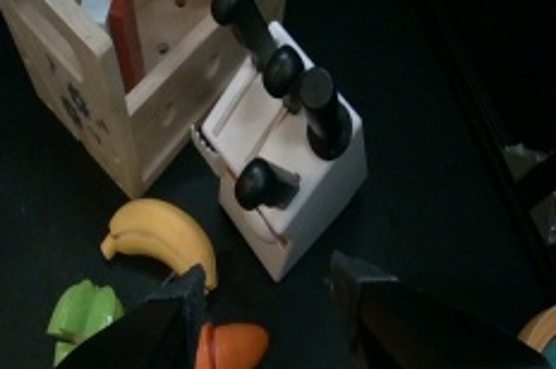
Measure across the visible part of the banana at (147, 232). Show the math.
Physical size ≈ 8.0 cm
Endpoints: (110, 222), (213, 252)
Size in pixels = √((213 - 110)² + (252 - 222)²) = 107 px
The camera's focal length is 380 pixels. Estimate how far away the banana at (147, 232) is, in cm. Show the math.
Depth = focal length × physical size / size in pixels = 380 × 8.0 / 107 = 28.4 cm
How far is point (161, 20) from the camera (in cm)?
37.2
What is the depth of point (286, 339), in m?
0.282
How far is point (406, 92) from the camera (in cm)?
38.8
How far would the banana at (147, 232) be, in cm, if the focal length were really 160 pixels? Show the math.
Depth = focal length × physical size / size in pixels = 160 × 8.0 / 107 = 12.0 cm
